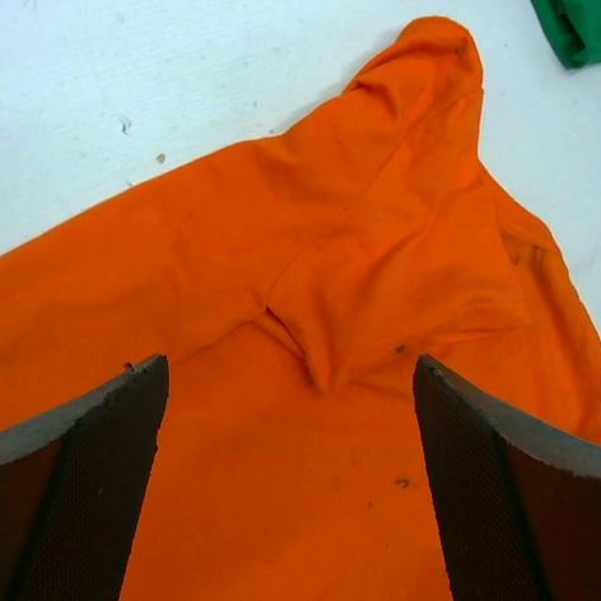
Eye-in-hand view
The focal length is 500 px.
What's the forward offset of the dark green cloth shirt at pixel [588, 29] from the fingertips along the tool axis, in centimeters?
Estimated 31.3cm.
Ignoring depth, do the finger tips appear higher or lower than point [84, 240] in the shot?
In the shot, the finger tips appear lower than point [84, 240].
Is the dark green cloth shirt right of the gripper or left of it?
Right, no doubt.
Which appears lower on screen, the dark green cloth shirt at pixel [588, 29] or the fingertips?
In the photo, the fingertips appear lower than the dark green cloth shirt at pixel [588, 29].
